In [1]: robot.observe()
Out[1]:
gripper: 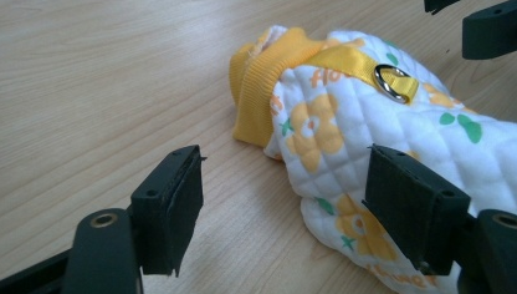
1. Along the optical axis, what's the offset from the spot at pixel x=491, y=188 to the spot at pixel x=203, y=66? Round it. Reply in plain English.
About 12 centimeters.
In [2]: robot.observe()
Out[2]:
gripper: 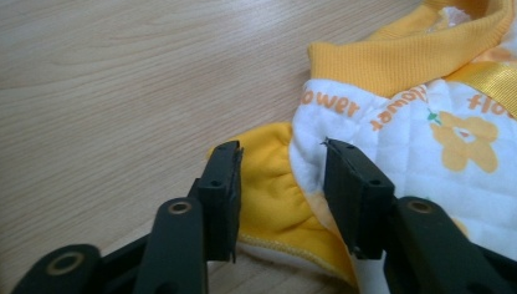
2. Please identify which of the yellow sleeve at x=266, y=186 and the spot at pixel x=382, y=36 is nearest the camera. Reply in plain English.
the yellow sleeve at x=266, y=186
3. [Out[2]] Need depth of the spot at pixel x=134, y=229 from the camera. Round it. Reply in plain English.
Looks like 11 centimeters.
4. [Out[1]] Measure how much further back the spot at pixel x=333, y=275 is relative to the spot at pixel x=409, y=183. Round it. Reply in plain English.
Around 7 centimeters, I think.
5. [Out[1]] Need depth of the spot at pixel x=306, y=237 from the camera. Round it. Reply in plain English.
Looks like 15 centimeters.
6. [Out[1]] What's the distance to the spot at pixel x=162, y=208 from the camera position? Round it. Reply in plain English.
Close to 7 centimeters.
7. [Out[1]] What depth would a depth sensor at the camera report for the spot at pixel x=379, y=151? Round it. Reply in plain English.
The spot at pixel x=379, y=151 sits about 8 centimeters away.
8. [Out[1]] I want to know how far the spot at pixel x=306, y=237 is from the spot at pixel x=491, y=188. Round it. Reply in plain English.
Roughly 9 centimeters.
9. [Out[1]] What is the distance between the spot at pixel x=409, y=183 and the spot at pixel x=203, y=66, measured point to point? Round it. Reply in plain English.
It comes to 18 centimeters.
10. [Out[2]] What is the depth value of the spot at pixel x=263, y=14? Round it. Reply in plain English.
About 16 centimeters.
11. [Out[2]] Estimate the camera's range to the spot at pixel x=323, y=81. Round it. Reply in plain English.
Maybe 11 centimeters.
